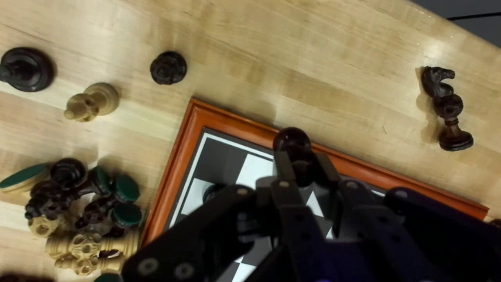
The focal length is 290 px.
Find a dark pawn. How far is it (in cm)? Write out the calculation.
Pixel: (26, 69)
Opposite edges: (27, 47), (27, 91)
Span in pixels = 91 - 47 = 44 px
True span ≈ 3.5 cm
Depth = focal length * true span / span in pixels = 290 * 3.5 / 44 = 23.1 cm
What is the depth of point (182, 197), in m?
0.273
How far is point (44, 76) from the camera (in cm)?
23.4
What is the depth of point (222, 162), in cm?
26.9
